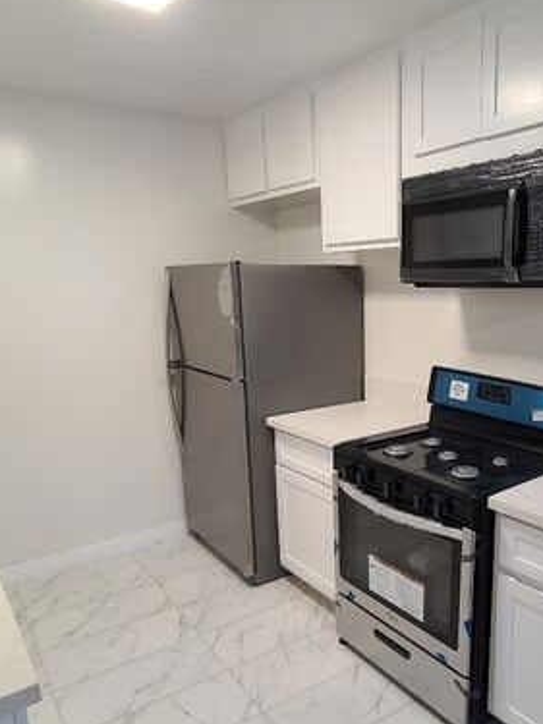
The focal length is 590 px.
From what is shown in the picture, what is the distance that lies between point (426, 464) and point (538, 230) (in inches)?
32.6

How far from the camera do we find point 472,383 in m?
2.28

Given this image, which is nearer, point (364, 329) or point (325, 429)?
point (325, 429)

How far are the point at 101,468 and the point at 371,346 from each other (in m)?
1.62

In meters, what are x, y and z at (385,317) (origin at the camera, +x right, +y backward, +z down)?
(0.58, -2.91, -0.21)

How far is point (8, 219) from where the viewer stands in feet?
10.1

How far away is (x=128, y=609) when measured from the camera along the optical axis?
281 centimetres

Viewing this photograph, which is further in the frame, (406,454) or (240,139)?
(240,139)

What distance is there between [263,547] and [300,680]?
778 mm

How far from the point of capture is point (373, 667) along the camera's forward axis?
7.15ft

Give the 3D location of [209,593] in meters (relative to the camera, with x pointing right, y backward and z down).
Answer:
(-0.29, -2.88, 1.16)

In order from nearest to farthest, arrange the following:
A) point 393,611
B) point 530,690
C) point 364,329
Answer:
point 530,690, point 393,611, point 364,329

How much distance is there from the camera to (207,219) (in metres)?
3.54

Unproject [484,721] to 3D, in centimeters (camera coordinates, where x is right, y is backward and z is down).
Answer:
(71, -177, 121)

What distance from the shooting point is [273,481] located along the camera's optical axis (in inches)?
112

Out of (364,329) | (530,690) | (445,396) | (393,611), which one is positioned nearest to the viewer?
(530,690)

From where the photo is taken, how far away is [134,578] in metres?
3.10

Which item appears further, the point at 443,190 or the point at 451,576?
the point at 443,190

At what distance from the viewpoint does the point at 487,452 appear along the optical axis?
81.0 inches

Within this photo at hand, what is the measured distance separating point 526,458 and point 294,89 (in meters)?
2.00

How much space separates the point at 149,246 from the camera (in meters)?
3.40

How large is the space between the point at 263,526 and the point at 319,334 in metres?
0.97

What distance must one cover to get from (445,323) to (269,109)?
55.7 inches
